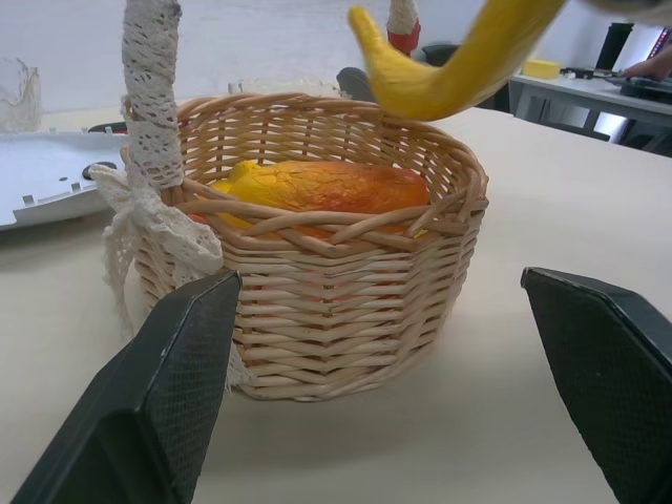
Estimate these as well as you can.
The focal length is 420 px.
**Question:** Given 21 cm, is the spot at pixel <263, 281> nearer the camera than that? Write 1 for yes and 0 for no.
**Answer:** 1

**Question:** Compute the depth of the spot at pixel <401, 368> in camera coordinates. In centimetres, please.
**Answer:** Measured from the camera, the spot at pixel <401, 368> is 20.8 cm away.

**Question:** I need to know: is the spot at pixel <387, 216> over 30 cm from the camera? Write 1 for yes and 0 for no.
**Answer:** 0

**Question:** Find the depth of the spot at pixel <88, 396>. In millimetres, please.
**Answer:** From where the picture was taken, the spot at pixel <88, 396> is about 58 mm away.

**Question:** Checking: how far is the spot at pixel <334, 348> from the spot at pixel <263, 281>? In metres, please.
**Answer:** From the spot at pixel <334, 348> to the spot at pixel <263, 281> it is 0.045 m.

